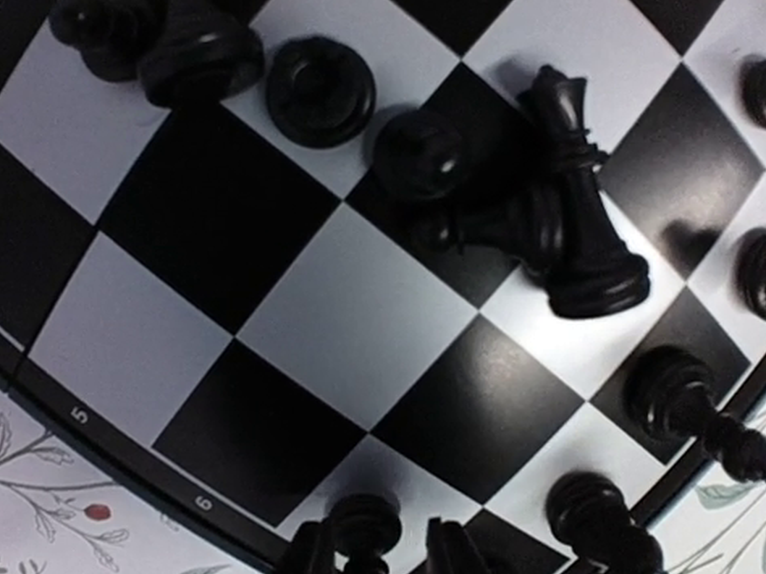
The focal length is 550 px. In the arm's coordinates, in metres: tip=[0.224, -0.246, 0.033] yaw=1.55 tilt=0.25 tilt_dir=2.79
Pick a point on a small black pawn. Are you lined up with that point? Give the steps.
Small black pawn: pixel (369, 529)
Going straight down, the gripper lands at: (379, 520)
Gap right in the picture: about -0.002 m
Gap up in the picture: about -0.002 m
Picture right, in the arm's axes = (cos(yaw), sin(yaw)) = (cos(1.55), sin(1.55)) = (0.021, 1.000)
Picture up, in the arm's axes = (-sin(yaw), cos(yaw)) = (-1.000, 0.021)
Move = gap right * picture right + gap up * picture up = -0.002 * (0.021, 1.000) + (-0.002) * (-1.000, 0.021) = (0.002, -0.002) m
Goal = tip + move = (0.224, -0.246) + (0.002, -0.002) = (0.226, -0.248) m
Length of the move = sqrt(0.002^2 + (-0.002)^2) = 0.003 m
Lined up (within 0.02 m)? 0.003 < 0.02, so yes
